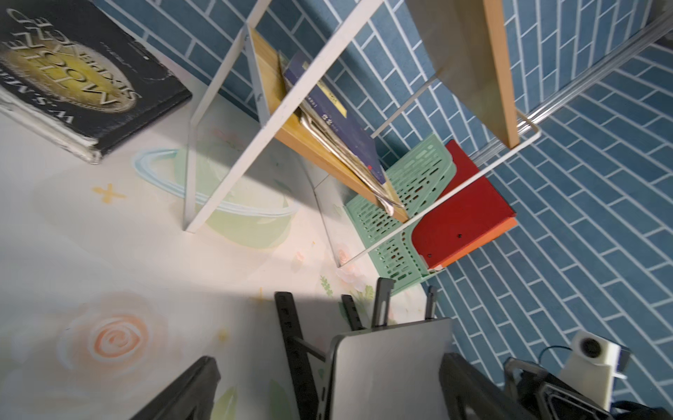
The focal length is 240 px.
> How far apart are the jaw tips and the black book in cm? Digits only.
35.2
